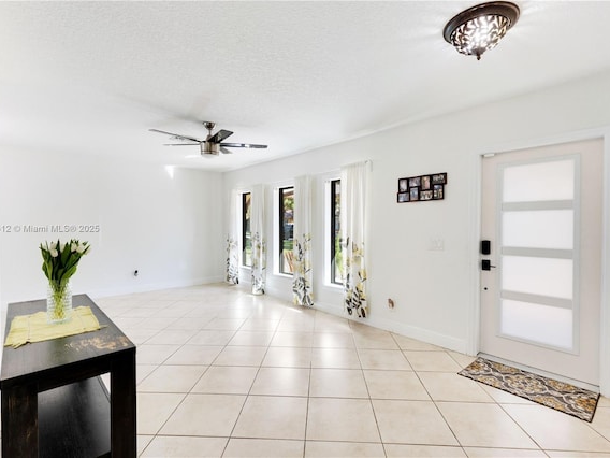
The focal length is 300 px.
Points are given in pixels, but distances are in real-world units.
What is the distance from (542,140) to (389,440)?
8.84 ft

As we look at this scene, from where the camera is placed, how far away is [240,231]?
6.55 meters

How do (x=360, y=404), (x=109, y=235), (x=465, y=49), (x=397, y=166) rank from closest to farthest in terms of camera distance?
(x=465, y=49) → (x=360, y=404) → (x=397, y=166) → (x=109, y=235)

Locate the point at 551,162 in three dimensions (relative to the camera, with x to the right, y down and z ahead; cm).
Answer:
(215, -58, 263)

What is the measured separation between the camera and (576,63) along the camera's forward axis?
2223 millimetres

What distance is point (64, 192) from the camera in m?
5.00

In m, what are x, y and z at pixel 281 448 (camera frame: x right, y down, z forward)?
(-0.14, 1.32, 1.82)

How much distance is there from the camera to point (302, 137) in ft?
13.6

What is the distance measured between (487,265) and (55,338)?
11.2ft

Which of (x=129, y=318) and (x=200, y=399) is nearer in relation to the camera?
(x=200, y=399)

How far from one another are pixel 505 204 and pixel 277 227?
375cm

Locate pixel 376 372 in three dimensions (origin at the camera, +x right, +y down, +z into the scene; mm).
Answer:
(651, 1309, 2754)

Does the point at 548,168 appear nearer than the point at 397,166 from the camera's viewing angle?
Yes

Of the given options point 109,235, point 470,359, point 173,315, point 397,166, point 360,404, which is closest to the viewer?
point 360,404

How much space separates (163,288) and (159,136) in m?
3.30

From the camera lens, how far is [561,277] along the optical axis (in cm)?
259

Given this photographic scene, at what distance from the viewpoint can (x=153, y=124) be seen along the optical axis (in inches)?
140

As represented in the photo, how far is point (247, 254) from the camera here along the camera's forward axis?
21.7ft

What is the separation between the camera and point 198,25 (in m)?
1.80

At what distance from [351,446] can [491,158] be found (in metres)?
2.79

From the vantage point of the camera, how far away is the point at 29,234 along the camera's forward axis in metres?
4.72

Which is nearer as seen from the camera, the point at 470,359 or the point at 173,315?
the point at 470,359

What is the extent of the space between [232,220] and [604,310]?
5.79 metres
